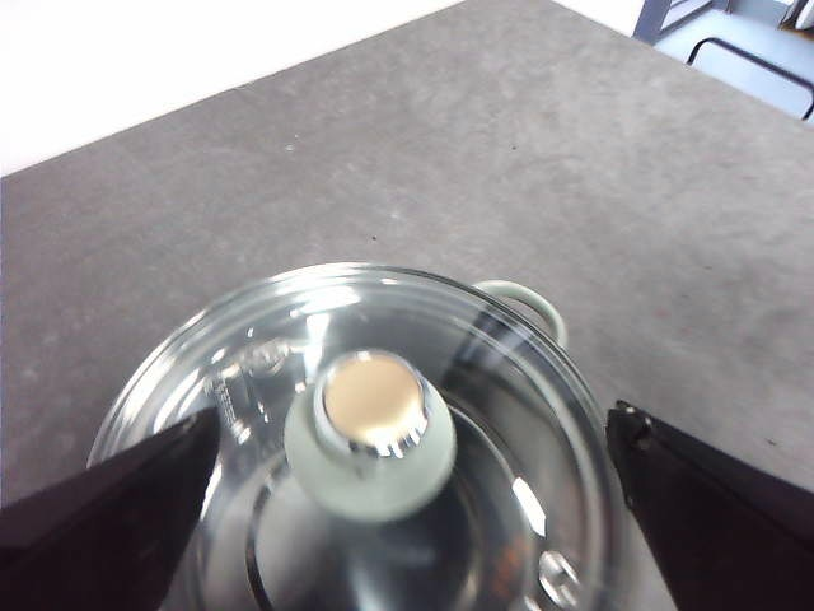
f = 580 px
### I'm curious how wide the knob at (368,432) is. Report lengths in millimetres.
Approx. 67mm.

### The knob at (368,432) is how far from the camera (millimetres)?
Approx. 222mm.

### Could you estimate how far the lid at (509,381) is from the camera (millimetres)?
Approx. 336mm.

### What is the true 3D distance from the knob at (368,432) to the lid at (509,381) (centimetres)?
Approx. 13.5cm.

